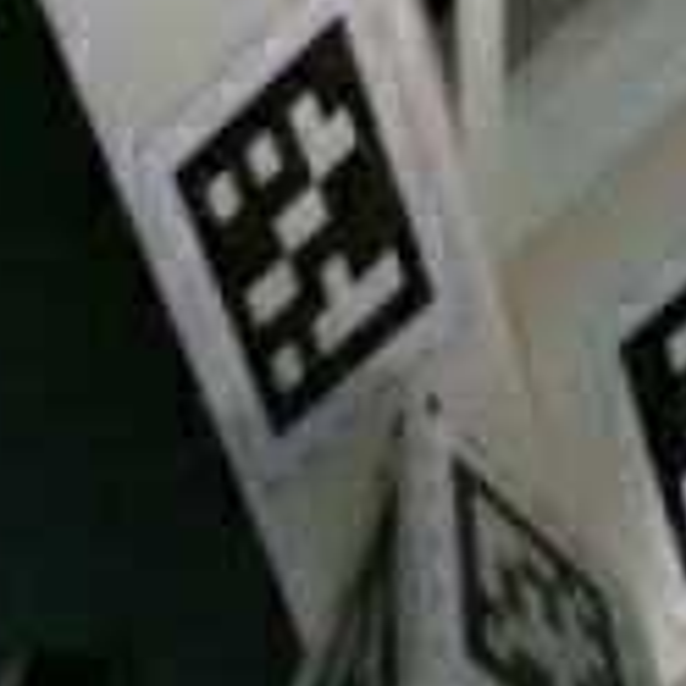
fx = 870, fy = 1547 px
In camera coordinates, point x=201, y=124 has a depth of 8.9cm.
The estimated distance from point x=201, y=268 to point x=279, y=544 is 2.0cm.
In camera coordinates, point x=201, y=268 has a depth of 9.3cm.
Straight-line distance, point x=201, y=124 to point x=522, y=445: 3.9cm.
